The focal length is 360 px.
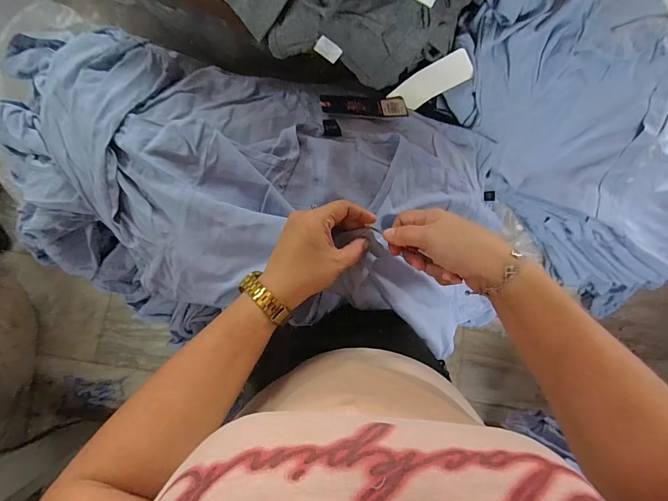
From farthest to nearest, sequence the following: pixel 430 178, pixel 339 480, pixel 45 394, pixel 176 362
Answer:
pixel 45 394, pixel 430 178, pixel 176 362, pixel 339 480

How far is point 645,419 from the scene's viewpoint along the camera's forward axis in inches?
9.30

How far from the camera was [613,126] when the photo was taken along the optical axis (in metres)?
0.588

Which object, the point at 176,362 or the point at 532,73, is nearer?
the point at 176,362

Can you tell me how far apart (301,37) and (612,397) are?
435mm

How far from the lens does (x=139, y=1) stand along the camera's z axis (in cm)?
50.8

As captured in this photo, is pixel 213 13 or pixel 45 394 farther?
pixel 45 394

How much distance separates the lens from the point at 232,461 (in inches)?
7.21

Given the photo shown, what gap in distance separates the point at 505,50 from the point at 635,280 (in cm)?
63.6

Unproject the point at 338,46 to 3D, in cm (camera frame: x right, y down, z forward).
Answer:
(0.5, -25.5, 44.8)

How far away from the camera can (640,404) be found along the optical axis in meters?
0.240

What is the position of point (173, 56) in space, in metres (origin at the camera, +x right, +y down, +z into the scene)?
(-0.220, -0.266, 0.492)

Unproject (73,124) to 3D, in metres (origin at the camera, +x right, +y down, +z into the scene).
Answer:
(-0.302, -0.146, 0.416)

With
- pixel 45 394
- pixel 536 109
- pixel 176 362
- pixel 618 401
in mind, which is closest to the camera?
pixel 618 401

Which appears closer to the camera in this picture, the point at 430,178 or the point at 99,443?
the point at 99,443

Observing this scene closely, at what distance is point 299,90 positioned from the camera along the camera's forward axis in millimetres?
520

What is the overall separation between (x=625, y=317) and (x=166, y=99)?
5.774 ft

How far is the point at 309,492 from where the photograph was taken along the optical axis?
0.554 ft

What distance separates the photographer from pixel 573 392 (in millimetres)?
262

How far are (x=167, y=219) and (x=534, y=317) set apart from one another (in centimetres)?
37.6

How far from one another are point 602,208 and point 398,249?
1.508ft

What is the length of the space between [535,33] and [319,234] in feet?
1.375

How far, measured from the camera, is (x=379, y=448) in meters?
0.190
